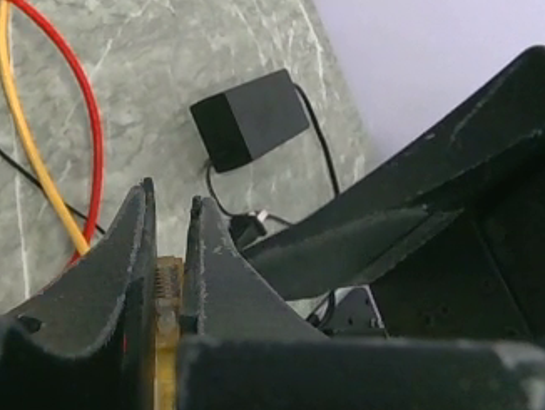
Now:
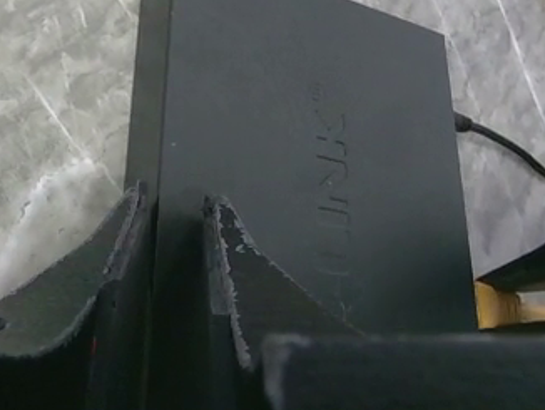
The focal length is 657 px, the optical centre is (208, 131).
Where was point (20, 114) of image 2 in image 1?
out of view
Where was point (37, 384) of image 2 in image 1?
on the gripper
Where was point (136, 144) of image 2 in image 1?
out of view
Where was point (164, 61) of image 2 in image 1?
out of view
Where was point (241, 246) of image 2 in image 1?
on the gripper
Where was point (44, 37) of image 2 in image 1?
out of view
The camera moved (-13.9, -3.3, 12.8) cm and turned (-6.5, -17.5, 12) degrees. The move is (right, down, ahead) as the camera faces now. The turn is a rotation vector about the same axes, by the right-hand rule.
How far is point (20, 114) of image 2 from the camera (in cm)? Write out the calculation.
Same point in image 1: out of view, so can't triangulate
Estimated depth ≈ 16.8 cm
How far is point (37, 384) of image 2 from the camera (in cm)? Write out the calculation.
Same point in image 1: it moves with the camera, so can't triangulate
Estimated depth ≈ 4.6 cm
